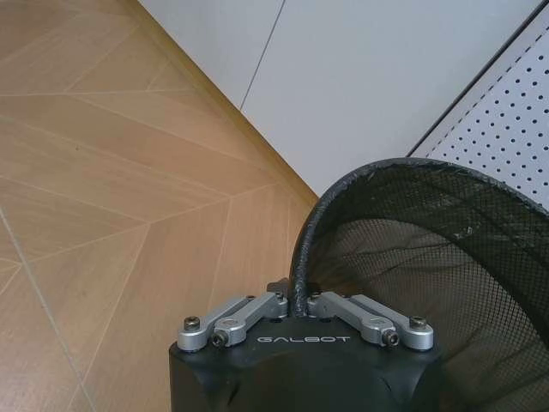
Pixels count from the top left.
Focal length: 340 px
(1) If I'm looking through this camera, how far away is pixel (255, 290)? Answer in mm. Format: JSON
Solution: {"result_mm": 649}
